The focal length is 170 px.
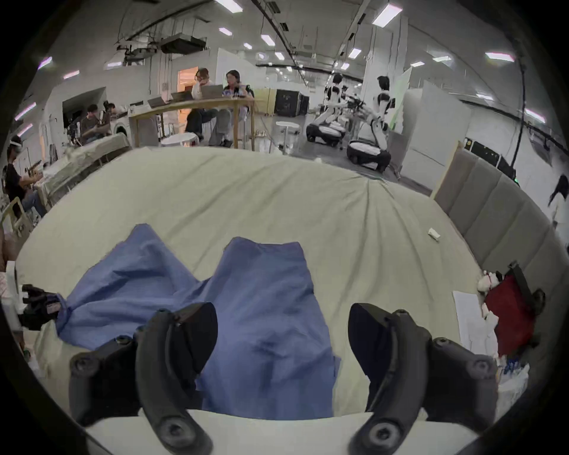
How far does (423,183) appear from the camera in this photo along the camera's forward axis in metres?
2.20

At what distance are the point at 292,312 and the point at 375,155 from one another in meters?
2.63

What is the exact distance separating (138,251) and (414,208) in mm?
877

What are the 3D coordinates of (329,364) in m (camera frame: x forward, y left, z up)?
(0.167, -0.057, -0.176)

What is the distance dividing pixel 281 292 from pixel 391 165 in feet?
11.01

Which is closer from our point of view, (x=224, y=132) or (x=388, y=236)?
(x=388, y=236)

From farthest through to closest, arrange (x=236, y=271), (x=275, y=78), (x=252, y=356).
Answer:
(x=275, y=78), (x=236, y=271), (x=252, y=356)

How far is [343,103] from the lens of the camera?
2.42 meters

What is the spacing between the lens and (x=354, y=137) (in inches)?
115.69

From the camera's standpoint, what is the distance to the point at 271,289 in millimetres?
239

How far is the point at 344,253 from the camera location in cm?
33.7

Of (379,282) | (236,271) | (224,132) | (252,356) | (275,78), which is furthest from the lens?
(275,78)

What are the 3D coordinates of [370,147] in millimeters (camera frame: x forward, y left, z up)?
(2197, -1318, 1243)

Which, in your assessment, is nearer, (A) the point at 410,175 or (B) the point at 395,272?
(B) the point at 395,272

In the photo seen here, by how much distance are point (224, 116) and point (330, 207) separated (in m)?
2.15

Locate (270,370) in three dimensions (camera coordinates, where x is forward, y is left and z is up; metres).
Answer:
(0.146, 0.016, -0.162)

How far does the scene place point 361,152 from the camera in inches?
86.67

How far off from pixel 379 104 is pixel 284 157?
217.6 centimetres

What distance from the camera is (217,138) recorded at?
1.89m

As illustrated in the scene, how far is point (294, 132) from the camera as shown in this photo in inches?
139.30

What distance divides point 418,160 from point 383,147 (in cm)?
66.1

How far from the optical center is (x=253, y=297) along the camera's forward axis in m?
0.22

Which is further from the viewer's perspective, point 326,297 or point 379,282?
point 379,282
